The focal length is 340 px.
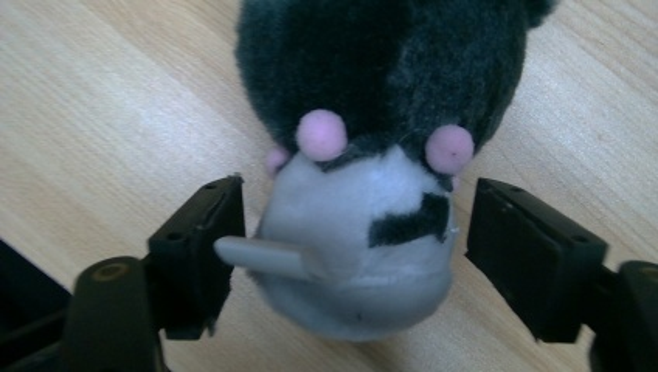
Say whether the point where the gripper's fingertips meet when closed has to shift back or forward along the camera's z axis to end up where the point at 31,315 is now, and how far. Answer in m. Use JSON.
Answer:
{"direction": "forward", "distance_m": 0.019}

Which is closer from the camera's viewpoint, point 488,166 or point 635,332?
point 635,332

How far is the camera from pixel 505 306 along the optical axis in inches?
4.66

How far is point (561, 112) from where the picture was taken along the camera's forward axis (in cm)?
10.9

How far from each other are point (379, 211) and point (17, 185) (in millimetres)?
139

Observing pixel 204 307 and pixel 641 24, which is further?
pixel 641 24

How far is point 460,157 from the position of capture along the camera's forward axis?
6.9 centimetres

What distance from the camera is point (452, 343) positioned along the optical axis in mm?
121

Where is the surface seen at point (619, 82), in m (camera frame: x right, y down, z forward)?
(0.093, -0.033, 0.107)

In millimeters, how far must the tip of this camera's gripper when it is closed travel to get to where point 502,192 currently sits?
46

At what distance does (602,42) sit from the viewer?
0.11 metres

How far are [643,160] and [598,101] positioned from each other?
0.081 feet

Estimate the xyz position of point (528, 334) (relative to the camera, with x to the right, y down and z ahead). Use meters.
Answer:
(0.071, 0.053, 0.119)

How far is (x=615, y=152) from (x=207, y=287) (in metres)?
0.13

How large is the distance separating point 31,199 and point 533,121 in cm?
18.1

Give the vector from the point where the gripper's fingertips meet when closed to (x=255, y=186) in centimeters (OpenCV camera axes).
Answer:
(-3.5, -0.6, 0.7)

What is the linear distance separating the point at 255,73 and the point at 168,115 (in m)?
0.07

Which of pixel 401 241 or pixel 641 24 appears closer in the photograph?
pixel 401 241

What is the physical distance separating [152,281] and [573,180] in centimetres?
12.7

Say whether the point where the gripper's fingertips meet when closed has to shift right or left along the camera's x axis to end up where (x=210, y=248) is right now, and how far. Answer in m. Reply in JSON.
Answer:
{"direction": "left", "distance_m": 0.034}

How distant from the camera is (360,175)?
69mm

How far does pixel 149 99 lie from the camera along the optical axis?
4.65 inches

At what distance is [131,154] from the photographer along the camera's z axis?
121 mm

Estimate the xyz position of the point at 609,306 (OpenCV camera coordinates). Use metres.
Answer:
(0.051, 0.022, 0.061)

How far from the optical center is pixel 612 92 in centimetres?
10.8
